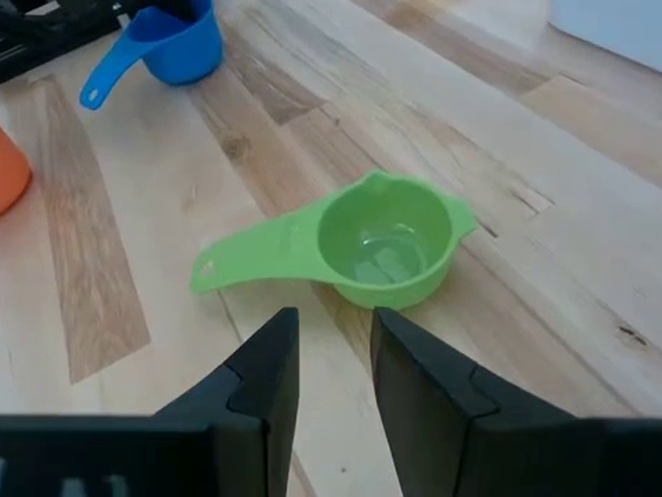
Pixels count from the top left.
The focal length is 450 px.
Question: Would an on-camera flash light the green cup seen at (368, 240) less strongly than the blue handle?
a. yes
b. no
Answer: b

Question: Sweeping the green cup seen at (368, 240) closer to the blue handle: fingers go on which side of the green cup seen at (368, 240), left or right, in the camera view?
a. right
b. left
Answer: a

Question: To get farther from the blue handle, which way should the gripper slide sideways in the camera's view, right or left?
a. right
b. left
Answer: a

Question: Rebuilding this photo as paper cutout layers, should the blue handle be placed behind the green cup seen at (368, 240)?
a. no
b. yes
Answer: b

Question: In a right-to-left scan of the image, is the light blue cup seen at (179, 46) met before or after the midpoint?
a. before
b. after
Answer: b

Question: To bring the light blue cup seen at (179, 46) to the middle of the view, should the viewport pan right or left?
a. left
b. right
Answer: a

